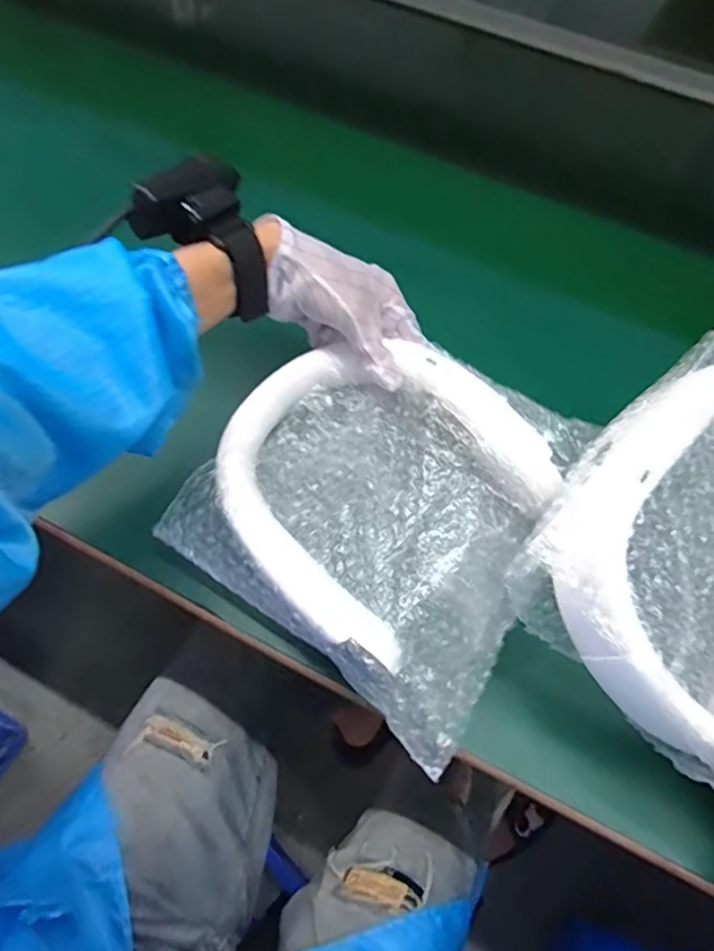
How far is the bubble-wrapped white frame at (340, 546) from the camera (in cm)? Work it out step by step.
Edge pixels: (260, 382), (570, 651)
Real size ≈ 26.0 cm
Size in pixels = √((570 − 260)² + (651 − 382)²) = 410 px
Focal length ≈ 610 px
Depth = focal length × real size ÷ size in pixels = 610 × 26.0 ÷ 410 = 38.7 cm
